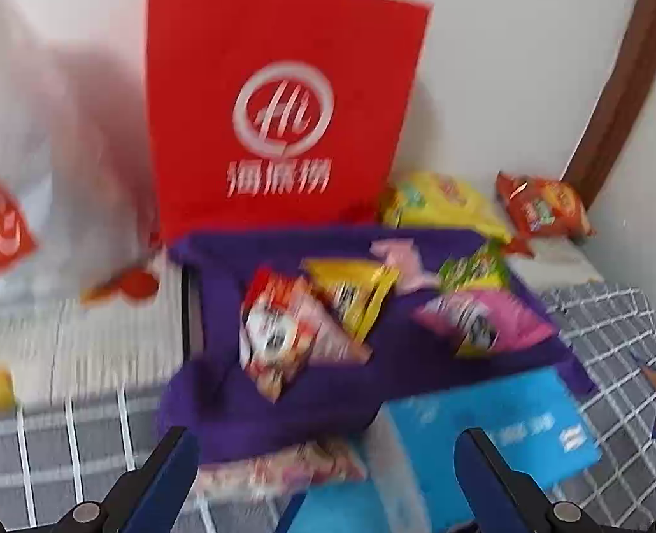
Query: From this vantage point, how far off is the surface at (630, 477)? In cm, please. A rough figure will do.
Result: 25 cm
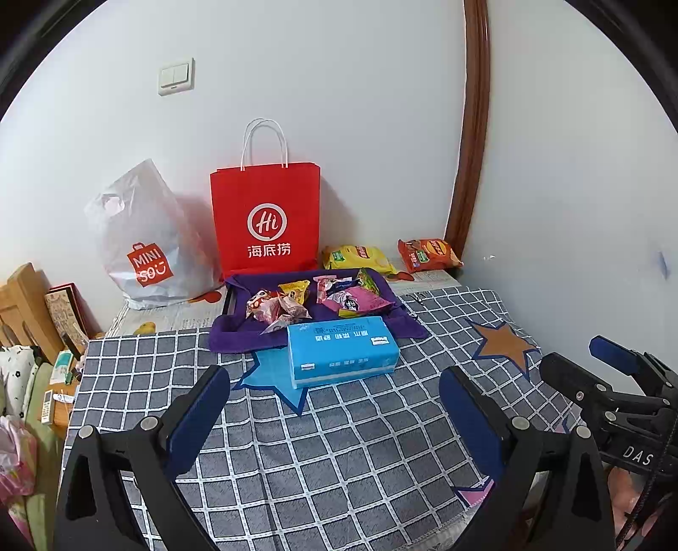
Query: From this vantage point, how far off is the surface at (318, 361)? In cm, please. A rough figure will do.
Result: 34 cm
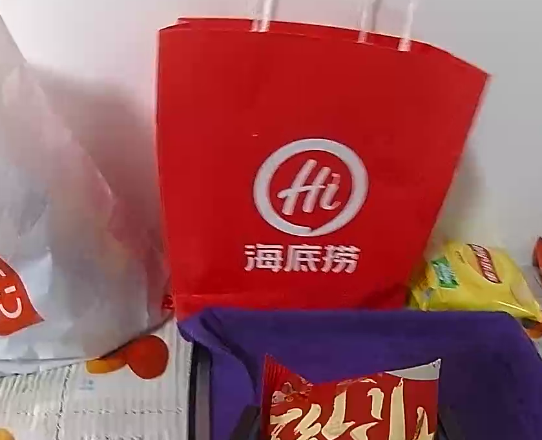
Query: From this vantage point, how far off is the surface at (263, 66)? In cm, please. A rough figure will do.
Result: 25 cm
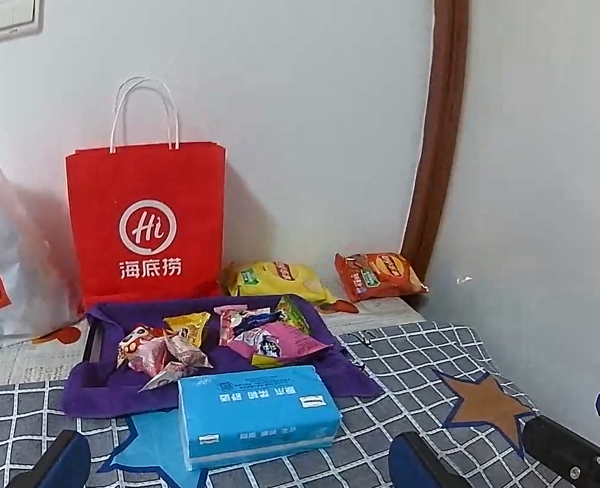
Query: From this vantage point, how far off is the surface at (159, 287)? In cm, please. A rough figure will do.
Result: 54 cm
